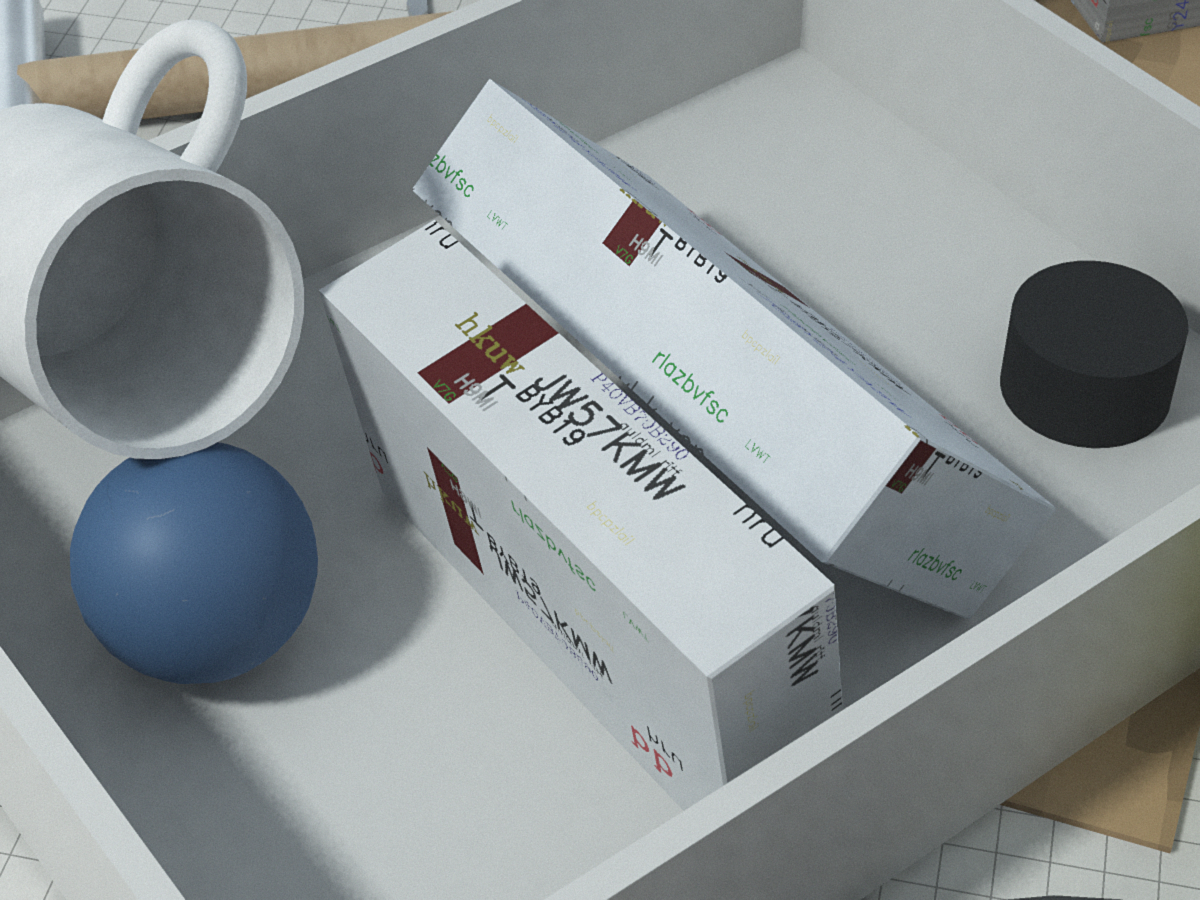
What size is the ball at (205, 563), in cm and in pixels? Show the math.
Real span ≈ 6.5 cm
Edges: (72, 587), (316, 545)
Span in pixels = √((316 - 72)² + (587 - 545)²) = 248 px
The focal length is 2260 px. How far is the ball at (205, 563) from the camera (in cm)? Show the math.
Distance = focal length · real span / span in pixels = 2260 · 6.5 / 248 = 59.2 cm
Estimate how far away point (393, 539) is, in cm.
66.7
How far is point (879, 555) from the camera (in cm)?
58.8
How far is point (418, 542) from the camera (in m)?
0.666
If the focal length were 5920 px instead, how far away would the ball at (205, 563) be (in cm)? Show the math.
Distance = focal length · real span / span in pixels = 5920 · 6.5 / 248 = 155.2 cm
